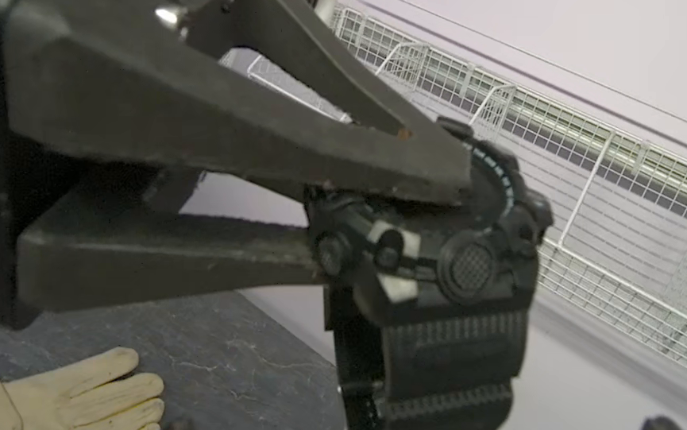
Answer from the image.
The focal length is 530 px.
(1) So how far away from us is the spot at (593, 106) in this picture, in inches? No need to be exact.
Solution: 21 inches or so.
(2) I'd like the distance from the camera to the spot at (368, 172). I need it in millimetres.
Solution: It's 94 millimetres away.
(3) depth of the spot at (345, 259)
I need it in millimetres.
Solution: Estimated at 103 millimetres.
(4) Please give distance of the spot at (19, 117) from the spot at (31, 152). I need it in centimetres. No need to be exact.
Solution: It's about 1 centimetre.
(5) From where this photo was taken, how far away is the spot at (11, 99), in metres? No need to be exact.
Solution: Looks like 0.08 metres.
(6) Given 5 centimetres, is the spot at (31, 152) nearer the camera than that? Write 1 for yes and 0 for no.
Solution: 0
